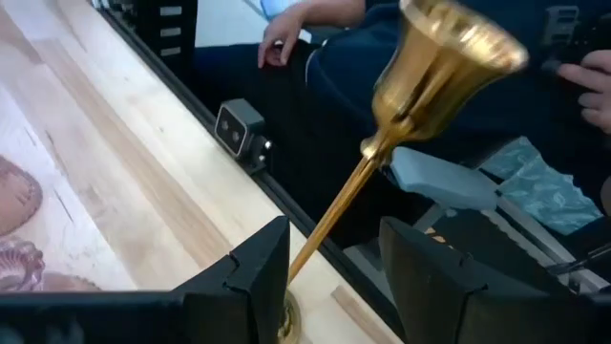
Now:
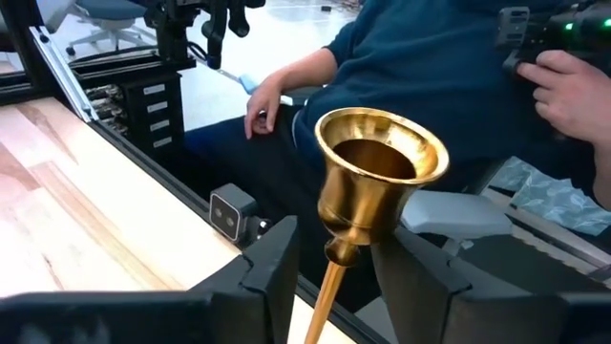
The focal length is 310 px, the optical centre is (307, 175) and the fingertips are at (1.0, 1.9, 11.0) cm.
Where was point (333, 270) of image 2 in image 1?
[360, 172]
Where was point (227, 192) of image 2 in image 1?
[238, 106]
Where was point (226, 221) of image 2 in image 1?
[232, 135]
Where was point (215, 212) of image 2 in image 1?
[221, 125]
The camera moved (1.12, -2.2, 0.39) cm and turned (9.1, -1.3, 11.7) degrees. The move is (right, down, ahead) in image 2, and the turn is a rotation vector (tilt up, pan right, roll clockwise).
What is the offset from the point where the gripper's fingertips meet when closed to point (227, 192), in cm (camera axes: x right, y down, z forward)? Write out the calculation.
Match in image 1: (238, 106)
Lens distortion: small
Without the rotation = (238, 106) rotated by (-9.1, 1.3, -11.7) degrees = (239, 170)
Parallax in y = 170 - 192 = -22 px
Pixels from centre = 170 - 175 = -5 px
Depth = (focal length · move down - pixels from centre · move ahead) / parallax = (310 · (-2.2) - (-5) · 0.39) / (-22) = (-682 - (-1.95)) / (-22) = -680.05 / (-22) = 30.9 cm
Right of the camera = (x - centre x) · depth / focal length = (227 - 307) · 30.9 / 310 = -8.0 cm
Down from the camera = (y - centre y) · depth / focal length = (192 - 175) · 30.9 / 310 = 1.7 cm
Offset = (right, down, depth) - fingertips = (-8.0, 1.7, 30.9) - (1.0, 1.9, 11.0) = (-9.0, -0.2, 19.9) cm
Between the fingers? no
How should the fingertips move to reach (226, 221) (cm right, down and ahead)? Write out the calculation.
Match in image 1: (232, 135)
Lens distortion: small
Without the rotation = (232, 135) rotated by (-9.1, 1.3, -11.7) degrees = (238, 199)
Parallax in y = 199 - 221 = -22 px
Pixels from centre = 199 - 175 = 24 px
Depth = (focal length · move down - pixels from centre · move ahead) / parallax = (310 · (-2.2) - 24 · 0.39) / (-22) = (-682 - 9.36) / (-22) = -691.36 / (-22) = 31.4 cm
Right of the camera = (x - centre x) · depth / focal length = (226 - 307) · 31.4 / 310 = -8.2 cm
Down from the camera = (y - centre y) · depth / focal length = (221 - 175) · 31.4 / 310 = 4.7 cm
Offset = (right, down, depth) - fingertips = (-8.2, 4.7, 31.4) - (1.0, 1.9, 11.0) = (-9.2, 2.8, 20.4) cm
Between the fingers? no
